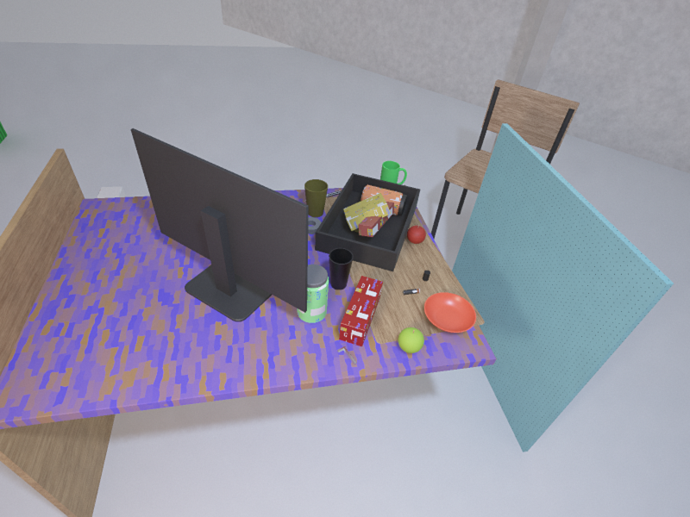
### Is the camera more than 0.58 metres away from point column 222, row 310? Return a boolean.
true

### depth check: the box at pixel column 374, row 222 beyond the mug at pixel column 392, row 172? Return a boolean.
false

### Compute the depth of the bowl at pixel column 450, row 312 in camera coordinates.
roughly 1.176 metres

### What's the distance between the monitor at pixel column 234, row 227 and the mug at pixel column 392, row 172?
roughly 0.731 metres

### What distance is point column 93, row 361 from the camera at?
roughly 0.988 metres

